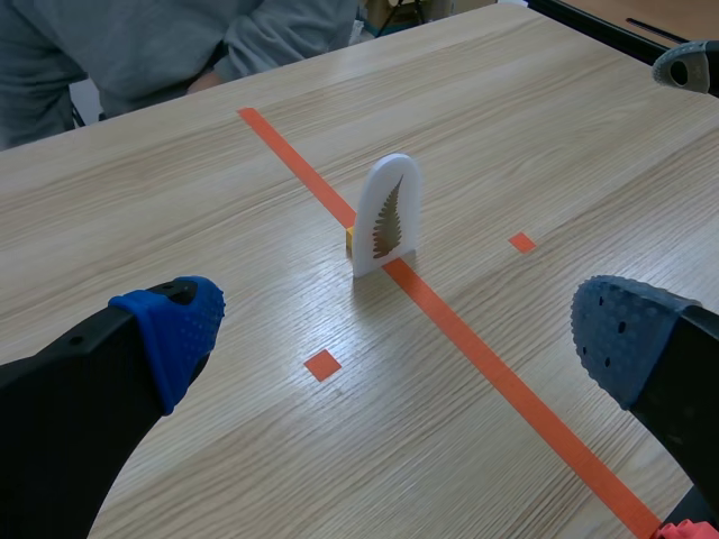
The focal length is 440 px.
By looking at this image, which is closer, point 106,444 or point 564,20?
point 106,444

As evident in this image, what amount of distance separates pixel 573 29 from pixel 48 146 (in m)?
0.671

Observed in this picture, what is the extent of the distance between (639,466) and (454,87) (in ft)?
1.402

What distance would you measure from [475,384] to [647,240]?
8.67 inches

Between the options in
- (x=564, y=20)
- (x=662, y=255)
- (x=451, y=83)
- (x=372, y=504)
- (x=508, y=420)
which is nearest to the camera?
(x=372, y=504)

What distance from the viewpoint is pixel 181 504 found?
25.4cm

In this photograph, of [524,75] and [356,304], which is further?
[524,75]

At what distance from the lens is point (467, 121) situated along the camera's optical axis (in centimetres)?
48.0

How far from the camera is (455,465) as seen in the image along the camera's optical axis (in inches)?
10.73

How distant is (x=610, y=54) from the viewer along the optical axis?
1.894 feet

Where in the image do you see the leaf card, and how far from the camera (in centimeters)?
(388, 217), 31.8 centimeters

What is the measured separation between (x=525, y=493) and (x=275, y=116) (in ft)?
1.370

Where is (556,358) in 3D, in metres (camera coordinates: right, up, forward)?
(0.140, -0.059, 0.318)

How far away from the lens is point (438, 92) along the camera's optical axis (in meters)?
0.510

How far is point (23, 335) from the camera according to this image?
1.031ft

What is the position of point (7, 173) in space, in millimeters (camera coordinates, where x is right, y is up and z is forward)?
(-334, 98, 411)

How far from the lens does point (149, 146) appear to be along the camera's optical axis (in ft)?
1.441

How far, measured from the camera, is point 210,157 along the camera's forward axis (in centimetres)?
43.2
